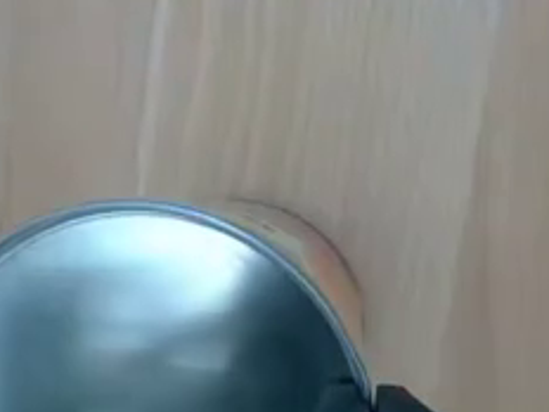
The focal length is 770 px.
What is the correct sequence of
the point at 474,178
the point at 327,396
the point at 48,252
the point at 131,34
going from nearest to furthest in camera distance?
1. the point at 327,396
2. the point at 48,252
3. the point at 474,178
4. the point at 131,34

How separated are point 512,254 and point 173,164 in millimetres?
93

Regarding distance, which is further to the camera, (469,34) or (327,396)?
(469,34)

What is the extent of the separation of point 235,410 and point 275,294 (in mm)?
20

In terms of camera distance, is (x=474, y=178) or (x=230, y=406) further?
(x=474, y=178)

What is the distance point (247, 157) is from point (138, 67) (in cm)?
16.7

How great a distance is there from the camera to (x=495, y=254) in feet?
0.666

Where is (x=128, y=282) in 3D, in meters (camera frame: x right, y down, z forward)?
(-0.023, 0.013, 0.124)

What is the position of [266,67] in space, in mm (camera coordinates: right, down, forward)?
(-2, -36, 205)

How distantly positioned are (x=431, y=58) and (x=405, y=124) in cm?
1.8

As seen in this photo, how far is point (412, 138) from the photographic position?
0.669 ft

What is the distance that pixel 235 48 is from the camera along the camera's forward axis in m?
0.205

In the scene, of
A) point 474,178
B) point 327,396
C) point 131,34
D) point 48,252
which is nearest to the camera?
point 327,396

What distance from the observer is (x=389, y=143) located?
20.4 cm

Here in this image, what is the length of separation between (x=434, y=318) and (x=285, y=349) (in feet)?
0.295

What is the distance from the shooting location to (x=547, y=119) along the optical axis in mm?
203

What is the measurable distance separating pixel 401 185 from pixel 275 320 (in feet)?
0.295

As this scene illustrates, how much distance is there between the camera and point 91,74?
0.355 metres

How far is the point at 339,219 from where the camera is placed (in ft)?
0.668

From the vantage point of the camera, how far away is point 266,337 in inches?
4.87

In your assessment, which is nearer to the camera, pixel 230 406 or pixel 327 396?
pixel 327 396

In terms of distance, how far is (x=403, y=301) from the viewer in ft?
0.668

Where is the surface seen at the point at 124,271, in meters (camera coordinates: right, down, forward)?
(-0.024, 0.011, 0.124)
